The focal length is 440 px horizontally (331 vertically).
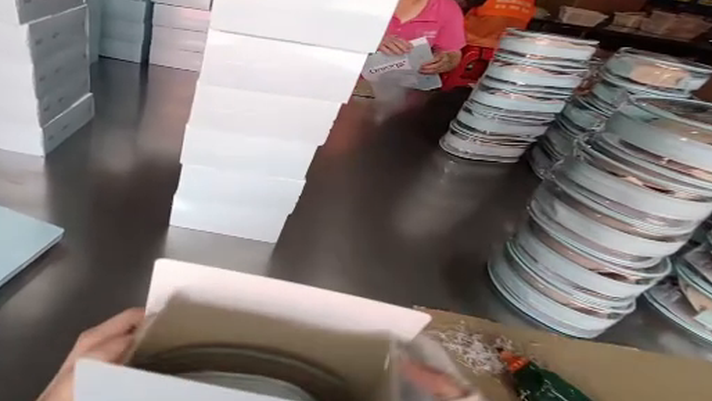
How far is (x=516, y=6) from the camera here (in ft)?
10.61

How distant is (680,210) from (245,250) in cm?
43.2

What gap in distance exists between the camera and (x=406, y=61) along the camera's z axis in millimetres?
1282

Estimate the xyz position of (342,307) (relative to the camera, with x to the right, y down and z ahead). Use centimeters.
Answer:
(-0.9, 6.8, 23.4)

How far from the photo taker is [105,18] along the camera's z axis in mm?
839

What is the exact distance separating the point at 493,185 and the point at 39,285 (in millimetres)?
953

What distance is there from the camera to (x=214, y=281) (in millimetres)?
221

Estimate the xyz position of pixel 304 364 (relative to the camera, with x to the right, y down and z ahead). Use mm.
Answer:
(-33, 124, 279)

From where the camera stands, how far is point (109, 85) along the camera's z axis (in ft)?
3.24

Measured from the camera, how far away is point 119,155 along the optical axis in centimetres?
117.7

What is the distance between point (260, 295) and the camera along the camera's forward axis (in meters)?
0.23

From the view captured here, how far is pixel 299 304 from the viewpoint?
0.756ft

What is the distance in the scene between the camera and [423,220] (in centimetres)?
107.0

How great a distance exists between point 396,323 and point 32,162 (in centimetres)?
63.4

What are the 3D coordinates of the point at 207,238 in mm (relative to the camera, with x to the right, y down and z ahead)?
(-186, 67, 547)
